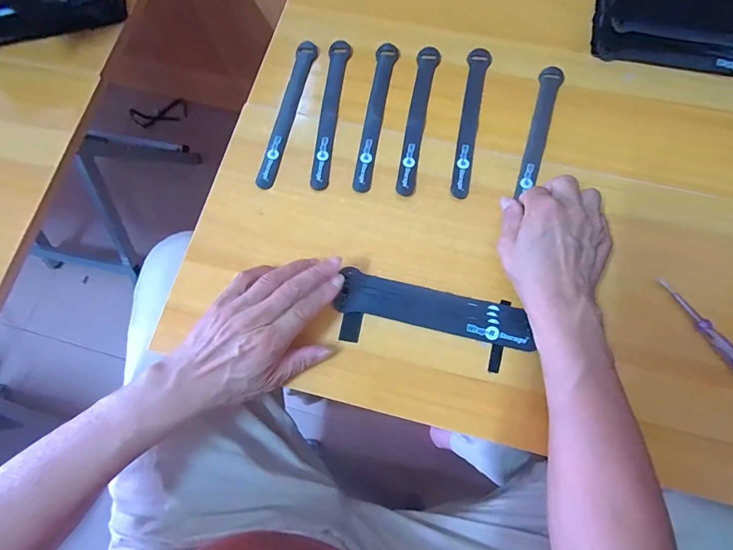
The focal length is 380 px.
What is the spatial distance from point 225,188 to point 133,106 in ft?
2.81

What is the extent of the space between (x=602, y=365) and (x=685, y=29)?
0.41 m

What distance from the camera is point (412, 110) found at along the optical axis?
0.44m

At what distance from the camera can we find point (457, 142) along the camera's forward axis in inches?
16.87

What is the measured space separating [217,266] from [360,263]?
0.15 m

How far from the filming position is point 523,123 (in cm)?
43.1

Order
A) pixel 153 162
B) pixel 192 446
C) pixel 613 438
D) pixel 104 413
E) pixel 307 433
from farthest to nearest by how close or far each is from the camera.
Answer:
pixel 153 162 → pixel 307 433 → pixel 192 446 → pixel 104 413 → pixel 613 438

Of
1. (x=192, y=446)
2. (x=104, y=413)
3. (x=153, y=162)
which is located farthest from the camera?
(x=153, y=162)

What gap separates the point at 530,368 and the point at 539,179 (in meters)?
0.20

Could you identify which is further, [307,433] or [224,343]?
[307,433]

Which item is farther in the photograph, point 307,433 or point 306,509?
point 307,433

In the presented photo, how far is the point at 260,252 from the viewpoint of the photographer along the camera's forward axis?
393 millimetres

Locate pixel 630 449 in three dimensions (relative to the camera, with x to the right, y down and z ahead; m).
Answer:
(0.190, 0.125, 0.272)

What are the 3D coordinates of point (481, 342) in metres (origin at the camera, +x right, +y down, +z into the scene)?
(0.111, 0.065, 0.367)

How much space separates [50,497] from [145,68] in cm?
102.6

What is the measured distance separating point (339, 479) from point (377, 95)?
0.73 m

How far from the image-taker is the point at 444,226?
40.5cm

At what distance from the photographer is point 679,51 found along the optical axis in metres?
0.44

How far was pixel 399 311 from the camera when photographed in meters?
0.38

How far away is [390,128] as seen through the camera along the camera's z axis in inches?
17.24

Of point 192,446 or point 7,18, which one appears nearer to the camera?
point 192,446

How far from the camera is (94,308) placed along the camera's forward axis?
3.345ft

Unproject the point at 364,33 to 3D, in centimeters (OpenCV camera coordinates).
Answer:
(-0.3, -30.1, 47.2)
